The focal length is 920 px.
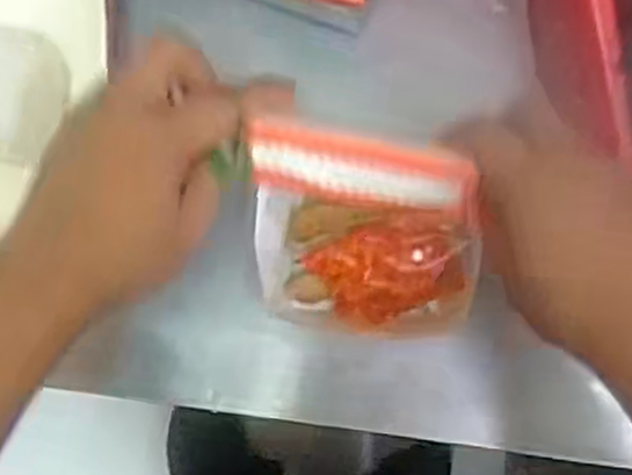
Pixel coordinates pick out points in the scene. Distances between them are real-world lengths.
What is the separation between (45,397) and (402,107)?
30.69 inches

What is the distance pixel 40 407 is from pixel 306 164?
0.860 m

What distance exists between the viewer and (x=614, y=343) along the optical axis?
37.2cm

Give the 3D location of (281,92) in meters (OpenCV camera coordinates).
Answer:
(-0.015, -0.068, 0.467)

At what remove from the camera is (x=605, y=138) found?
497 mm

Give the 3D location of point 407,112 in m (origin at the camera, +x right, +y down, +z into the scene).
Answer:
(0.058, -0.075, 0.579)

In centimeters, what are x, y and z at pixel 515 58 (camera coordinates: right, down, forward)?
(12.4, -10.7, 57.2)

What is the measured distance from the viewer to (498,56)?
0.574 metres

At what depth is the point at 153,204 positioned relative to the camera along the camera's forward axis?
0.430m

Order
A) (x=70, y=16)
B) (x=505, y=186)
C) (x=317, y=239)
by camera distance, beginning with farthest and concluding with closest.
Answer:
(x=70, y=16), (x=317, y=239), (x=505, y=186)

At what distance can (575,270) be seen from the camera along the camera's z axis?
384 mm

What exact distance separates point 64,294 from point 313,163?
12.4 cm

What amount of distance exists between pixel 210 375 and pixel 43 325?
0.174 meters

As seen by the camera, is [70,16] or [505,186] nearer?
[505,186]

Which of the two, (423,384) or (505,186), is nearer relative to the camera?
(505,186)

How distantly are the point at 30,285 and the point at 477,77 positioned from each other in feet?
0.993

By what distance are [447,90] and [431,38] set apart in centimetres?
3.2

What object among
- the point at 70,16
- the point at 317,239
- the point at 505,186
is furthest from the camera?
the point at 70,16

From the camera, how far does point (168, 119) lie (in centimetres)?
43.8

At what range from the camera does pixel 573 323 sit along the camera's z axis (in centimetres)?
38.2

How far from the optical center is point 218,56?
57.0 cm

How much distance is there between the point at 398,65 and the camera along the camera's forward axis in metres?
0.580
